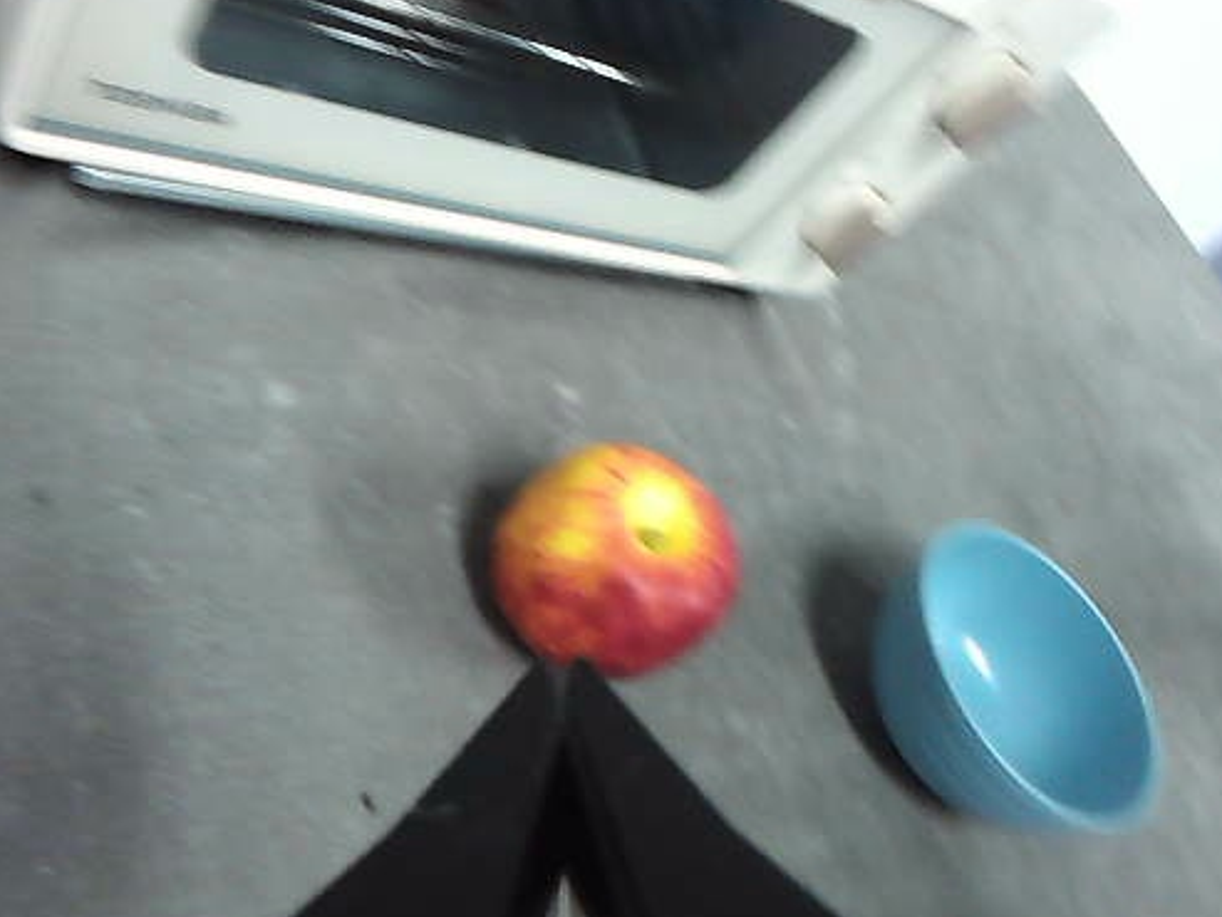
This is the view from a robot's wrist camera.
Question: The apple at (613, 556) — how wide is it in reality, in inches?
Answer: Width-wise, the apple at (613, 556) comes in at 2.9 in.

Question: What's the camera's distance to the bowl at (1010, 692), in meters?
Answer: The bowl at (1010, 692) has a depth from the camera of 0.475 m.

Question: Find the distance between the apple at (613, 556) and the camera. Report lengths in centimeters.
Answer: The apple at (613, 556) lies at roughly 33.0 cm from the camera.

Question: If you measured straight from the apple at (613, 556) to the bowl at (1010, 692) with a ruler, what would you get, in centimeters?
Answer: Straight-line distance, the apple at (613, 556) to the bowl at (1010, 692): 23.8 cm.

